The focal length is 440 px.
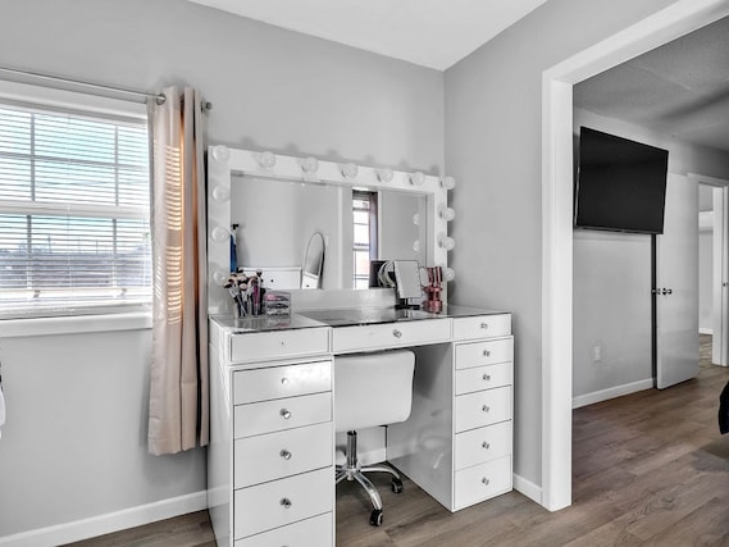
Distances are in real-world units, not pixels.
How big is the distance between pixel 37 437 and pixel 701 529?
9.77ft

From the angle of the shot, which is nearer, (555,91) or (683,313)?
(555,91)

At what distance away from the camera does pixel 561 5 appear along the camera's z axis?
2086 mm

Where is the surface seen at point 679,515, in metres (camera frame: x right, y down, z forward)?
(1.51, 1.16, 2.06)

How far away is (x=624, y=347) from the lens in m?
3.84

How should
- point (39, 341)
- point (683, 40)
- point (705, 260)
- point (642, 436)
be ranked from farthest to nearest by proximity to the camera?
1. point (705, 260)
2. point (642, 436)
3. point (683, 40)
4. point (39, 341)

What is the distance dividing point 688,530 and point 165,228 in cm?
275

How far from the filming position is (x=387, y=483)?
2.46m

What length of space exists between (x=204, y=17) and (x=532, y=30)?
1678 mm

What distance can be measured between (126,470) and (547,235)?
2.32 metres

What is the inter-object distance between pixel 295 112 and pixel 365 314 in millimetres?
1194

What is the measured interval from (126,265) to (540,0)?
7.89 feet

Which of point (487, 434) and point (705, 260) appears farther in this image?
point (705, 260)

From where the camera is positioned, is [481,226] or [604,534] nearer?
[604,534]

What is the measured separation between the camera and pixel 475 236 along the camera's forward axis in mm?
2649

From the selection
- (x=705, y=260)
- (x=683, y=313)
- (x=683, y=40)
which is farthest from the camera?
(x=705, y=260)

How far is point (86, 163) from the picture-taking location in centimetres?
201

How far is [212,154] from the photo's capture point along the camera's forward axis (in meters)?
2.15

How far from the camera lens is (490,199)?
2.54 m

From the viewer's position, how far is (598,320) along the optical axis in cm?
365

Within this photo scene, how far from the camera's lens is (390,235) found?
2670 millimetres

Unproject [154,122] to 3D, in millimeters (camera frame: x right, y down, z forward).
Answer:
(-977, -704, 2046)

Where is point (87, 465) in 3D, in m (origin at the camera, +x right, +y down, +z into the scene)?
(-1.26, 0.87, 2.00)
